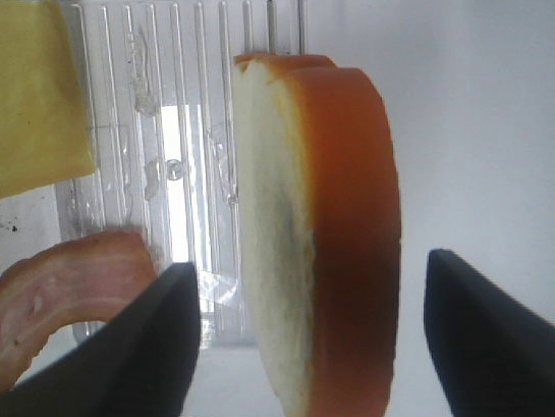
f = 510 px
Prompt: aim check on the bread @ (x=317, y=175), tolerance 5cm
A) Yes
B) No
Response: A

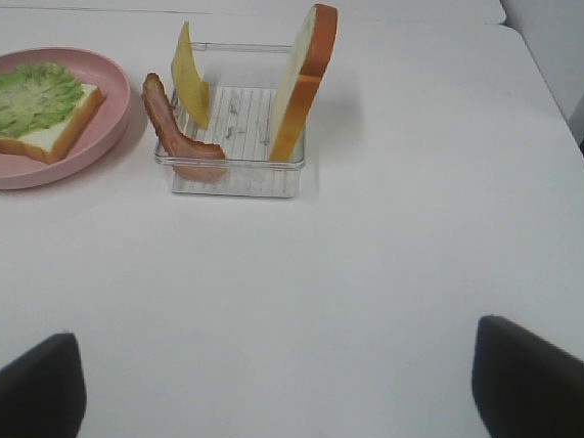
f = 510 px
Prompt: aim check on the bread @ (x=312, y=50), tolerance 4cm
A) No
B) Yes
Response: A

